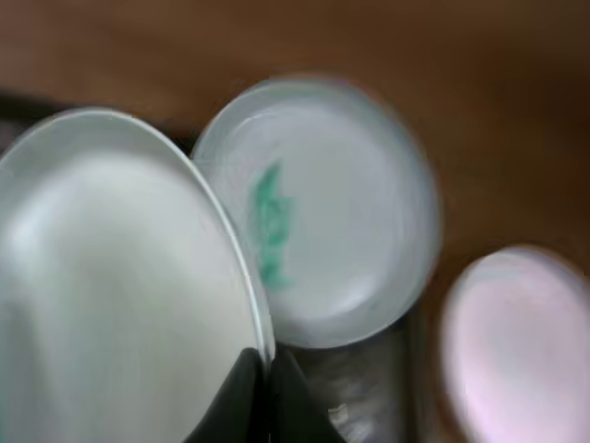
Operator: please estimate depth for the held plate at x=97, y=283
a: 0.043 m
b: 0.256 m
c: 0.078 m
d: 0.141 m
Robot: d
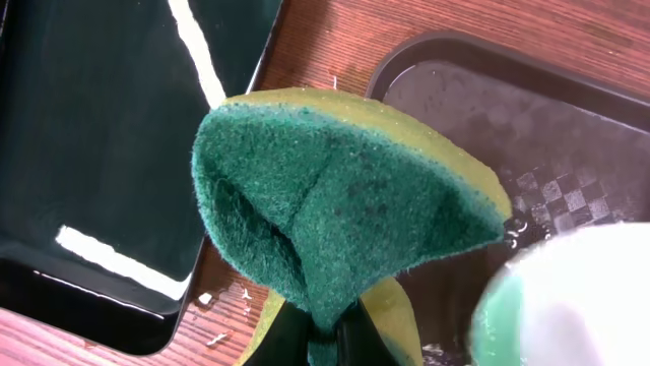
Operator: please estimate depth for the spot at pixel x=383, y=141
a: 0.060 m
b: 0.043 m
Robot: a
